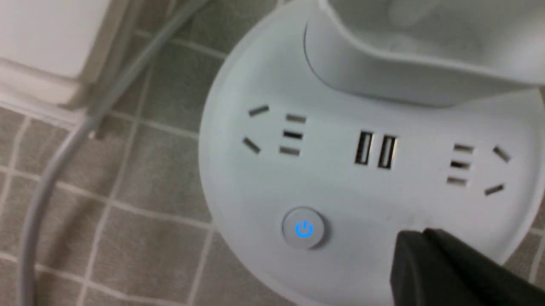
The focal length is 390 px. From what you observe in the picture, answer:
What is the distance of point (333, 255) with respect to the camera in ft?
0.473

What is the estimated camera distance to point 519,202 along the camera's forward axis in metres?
0.143

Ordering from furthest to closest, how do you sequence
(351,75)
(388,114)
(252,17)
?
1. (252,17)
2. (388,114)
3. (351,75)

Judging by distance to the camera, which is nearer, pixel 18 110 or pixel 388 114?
pixel 388 114

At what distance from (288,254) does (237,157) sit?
4.1cm

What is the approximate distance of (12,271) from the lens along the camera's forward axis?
173 mm

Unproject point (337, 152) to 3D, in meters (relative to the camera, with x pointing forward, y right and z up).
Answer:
(0.143, 0.021, 0.003)

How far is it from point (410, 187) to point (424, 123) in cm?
2.4

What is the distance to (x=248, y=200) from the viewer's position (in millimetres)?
144

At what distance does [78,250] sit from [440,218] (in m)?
0.152

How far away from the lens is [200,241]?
0.172 metres

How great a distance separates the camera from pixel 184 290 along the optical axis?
0.568 feet

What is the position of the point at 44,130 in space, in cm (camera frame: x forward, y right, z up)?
(17.1, -10.4, 1.3)

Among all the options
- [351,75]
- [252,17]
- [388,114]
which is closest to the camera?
[351,75]

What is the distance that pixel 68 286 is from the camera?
0.568 feet

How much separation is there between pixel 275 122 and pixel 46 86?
0.275 feet

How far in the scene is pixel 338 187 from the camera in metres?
0.144

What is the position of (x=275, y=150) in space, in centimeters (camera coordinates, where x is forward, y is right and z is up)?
(14.4, -0.2, 0.4)

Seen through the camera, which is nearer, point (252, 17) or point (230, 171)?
point (230, 171)

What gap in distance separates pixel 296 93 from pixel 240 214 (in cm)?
5.0

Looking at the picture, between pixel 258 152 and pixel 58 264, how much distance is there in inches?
4.20

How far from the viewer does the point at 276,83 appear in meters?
0.143

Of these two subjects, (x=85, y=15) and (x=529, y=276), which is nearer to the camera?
(x=85, y=15)
